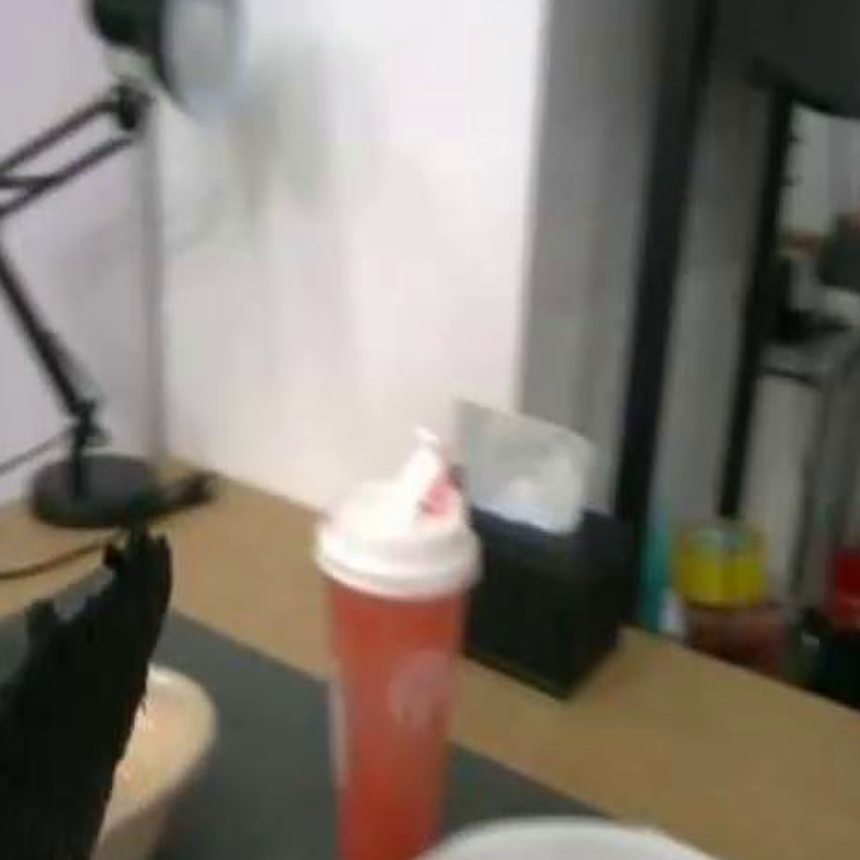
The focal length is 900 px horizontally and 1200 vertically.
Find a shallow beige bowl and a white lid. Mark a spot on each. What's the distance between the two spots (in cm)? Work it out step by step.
Shallow beige bowl: pixel (174, 728), depth ≈ 57.8 cm
White lid: pixel (395, 538), depth ≈ 48.0 cm
Difference across the image ≈ 17.5 cm
Depth difference = 57.8 - 48.0 = 9.8 cm
Straight-line distance = sqrt(difference across the image^2 + depth difference^2) = sqrt(17.5^2 + 9.8^2) = 20.1 cm
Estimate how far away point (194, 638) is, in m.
0.802
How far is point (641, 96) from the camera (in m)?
1.003
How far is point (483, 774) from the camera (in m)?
0.682
